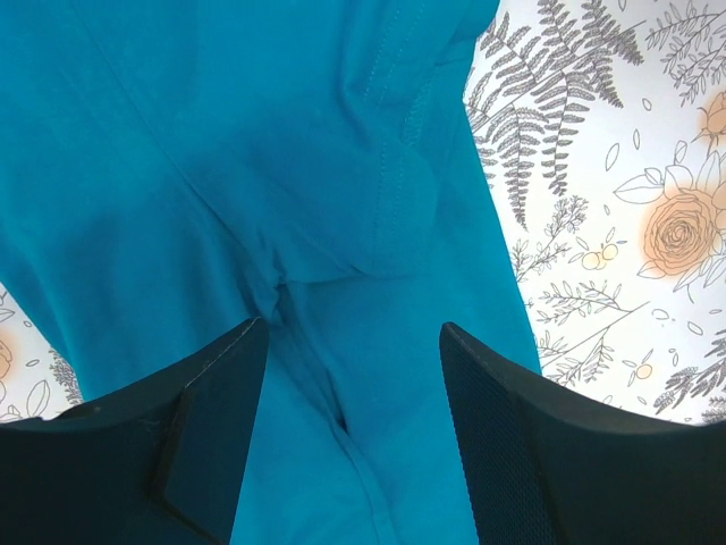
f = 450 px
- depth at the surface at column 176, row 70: 6.6 in
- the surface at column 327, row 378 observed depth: 8.3 in
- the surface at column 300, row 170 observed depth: 7.1 in
